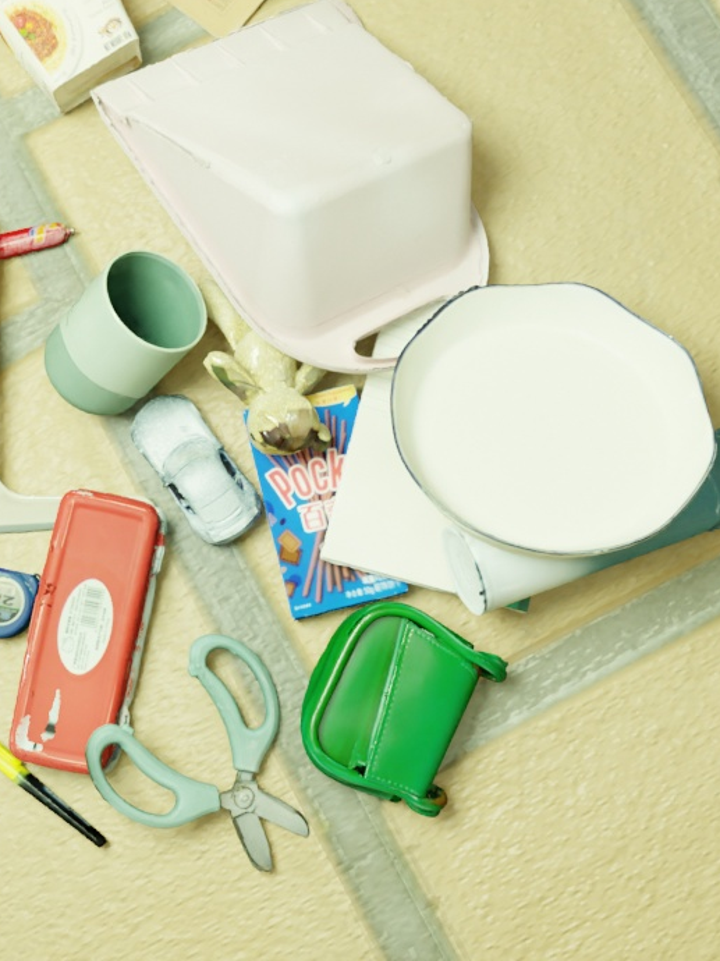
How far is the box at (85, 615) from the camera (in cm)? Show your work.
Opposite edges: (116, 494), (57, 768)
Physical size ≈ 20.2 cm
Size in pixels = √((116 − 57)² + (768 − 494)²) = 280 px
Focal length ≈ 1280 px
Distance = focal length × physical size ÷ size in pixels = 1280 × 20.2 ÷ 280 = 92.3 cm
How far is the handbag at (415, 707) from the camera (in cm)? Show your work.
Opposite edges: (432, 617), (350, 787)
Physical size ≈ 13.0 cm
Size in pixels = √((432 − 350)² + (787 − 617)²) = 189 px
Distance = focal length × physical size ÷ size in pixels = 1280 × 13.0 ÷ 189 = 88.0 cm
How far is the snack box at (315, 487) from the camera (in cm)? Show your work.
Opposite edges: (313, 394), (367, 603)
Physical size ≈ 15.6 cm
Size in pixels = √((367 − 313)² + (603 − 394)²) = 216 px
Distance = focal length × physical size ÷ size in pixels = 1280 × 15.6 ÷ 216 = 92.4 cm
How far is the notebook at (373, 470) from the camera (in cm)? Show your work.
Opposite edges: (424, 306), (444, 592)
Physical size ≈ 20.4 cm
Size in pixels = √((444 − 424)² + (592 − 306)²) = 287 px
Distance = focal length × physical size ÷ size in pixels = 1280 × 20.4 ÷ 287 = 91.0 cm
